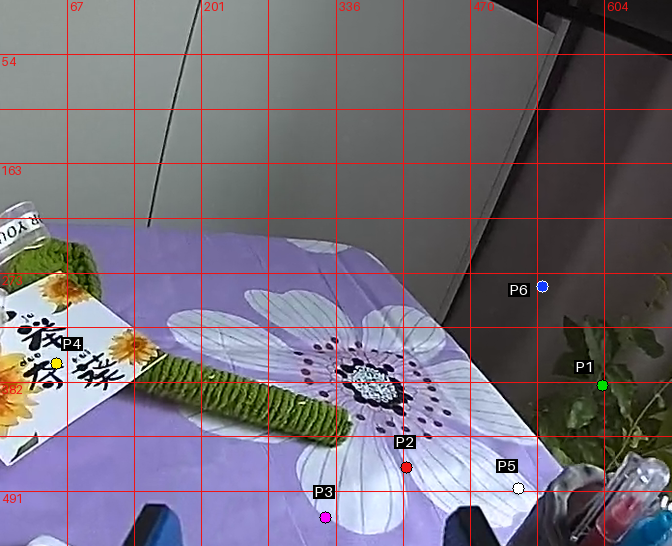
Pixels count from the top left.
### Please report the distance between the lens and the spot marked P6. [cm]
92.3

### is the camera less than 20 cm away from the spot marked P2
No

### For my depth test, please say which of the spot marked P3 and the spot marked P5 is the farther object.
spot marked P5

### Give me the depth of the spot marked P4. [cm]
26.6

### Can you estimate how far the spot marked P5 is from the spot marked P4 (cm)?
27.6

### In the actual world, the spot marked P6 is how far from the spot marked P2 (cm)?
67.4

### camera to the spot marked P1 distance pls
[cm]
58.5

